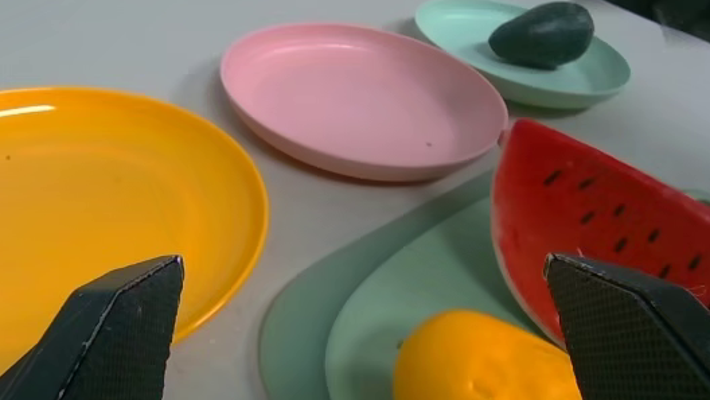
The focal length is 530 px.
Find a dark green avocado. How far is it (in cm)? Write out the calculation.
Location: (542, 34)
Endpoints: (502, 60), (590, 16)
Size in pixels = sqrt((590 - 502)^2 + (60 - 16)^2) = 98 px
Real size ≈ 7.7 cm
Distance from the camera = focal length * real size / size in pixels = 530 * 7.7 / 98 = 41.6 cm
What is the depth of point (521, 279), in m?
0.226
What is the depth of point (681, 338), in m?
0.066
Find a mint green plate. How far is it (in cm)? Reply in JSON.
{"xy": [586, 76], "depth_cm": 45.0}
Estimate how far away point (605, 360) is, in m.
0.082
